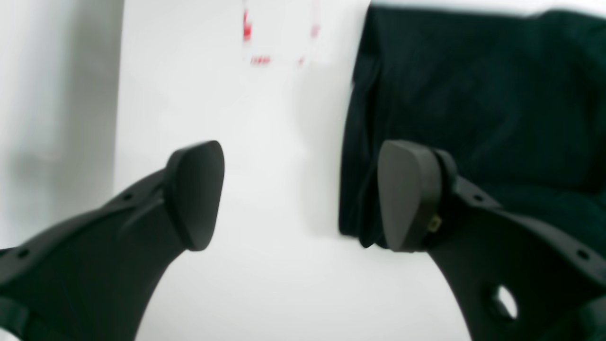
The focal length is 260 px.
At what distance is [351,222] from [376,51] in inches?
6.78

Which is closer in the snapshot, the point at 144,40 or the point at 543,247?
the point at 543,247

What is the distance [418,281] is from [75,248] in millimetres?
267

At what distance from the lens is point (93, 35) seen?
0.344 m

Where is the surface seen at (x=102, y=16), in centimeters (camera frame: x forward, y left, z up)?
(34.4, 28.0, 21.4)

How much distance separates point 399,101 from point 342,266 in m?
0.177

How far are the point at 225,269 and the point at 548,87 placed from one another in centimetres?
37.7

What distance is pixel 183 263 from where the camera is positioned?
0.283 metres

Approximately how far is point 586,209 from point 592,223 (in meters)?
0.013

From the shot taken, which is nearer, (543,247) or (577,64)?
(543,247)

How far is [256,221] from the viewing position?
0.276 meters

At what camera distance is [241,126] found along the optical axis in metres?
0.287

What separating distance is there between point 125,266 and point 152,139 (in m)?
0.278

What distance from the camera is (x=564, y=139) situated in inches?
9.62

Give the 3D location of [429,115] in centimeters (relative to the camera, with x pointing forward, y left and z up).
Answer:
(25.9, -12.2, 5.8)

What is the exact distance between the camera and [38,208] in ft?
1.094

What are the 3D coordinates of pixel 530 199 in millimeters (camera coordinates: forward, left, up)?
(238, -208, -24)

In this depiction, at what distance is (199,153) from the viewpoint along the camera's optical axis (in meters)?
0.089

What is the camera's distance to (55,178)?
0.341m

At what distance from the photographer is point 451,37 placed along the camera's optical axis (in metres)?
0.260
